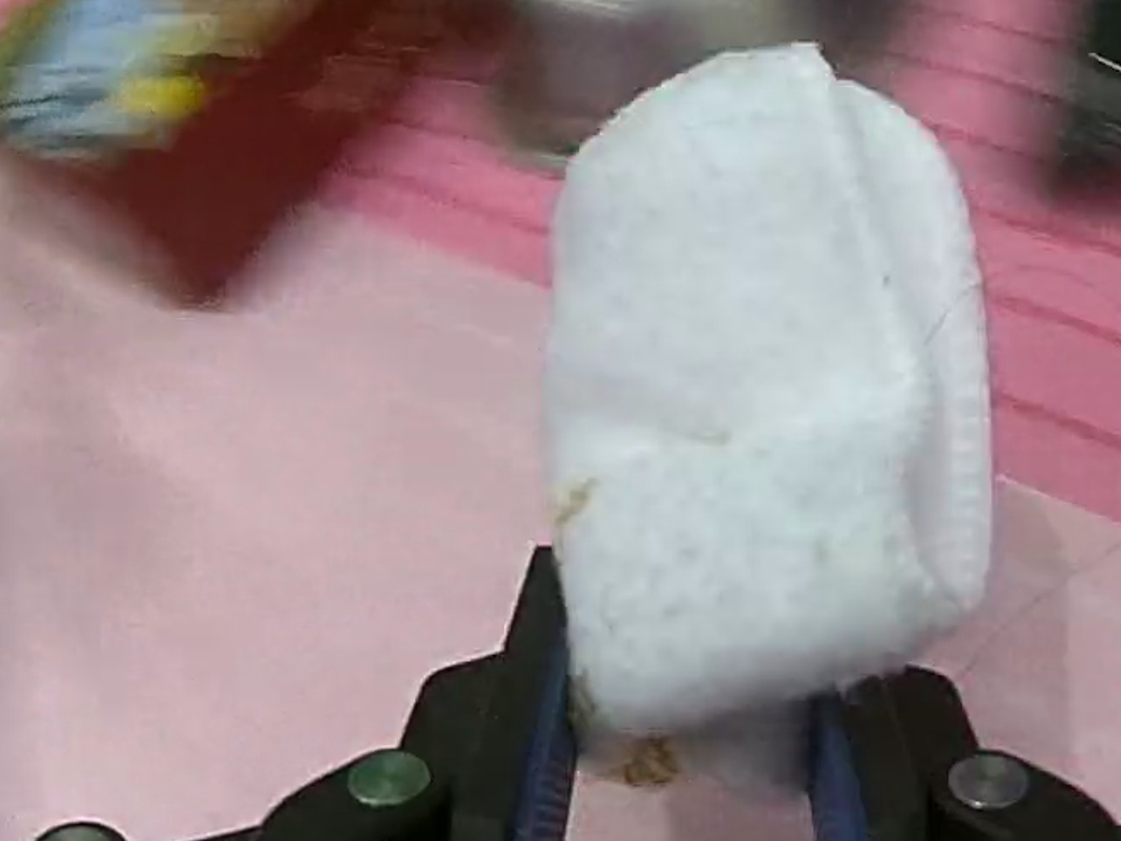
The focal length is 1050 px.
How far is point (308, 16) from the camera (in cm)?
25.9
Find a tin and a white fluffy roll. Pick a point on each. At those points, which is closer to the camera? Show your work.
Tin: at (294, 24), depth ≈ 25.7 cm
White fluffy roll: at (773, 383), depth ≈ 10.0 cm
Depths: 10.0 < 25.7
Answer: white fluffy roll
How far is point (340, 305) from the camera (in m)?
0.247
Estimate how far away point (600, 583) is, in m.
0.096
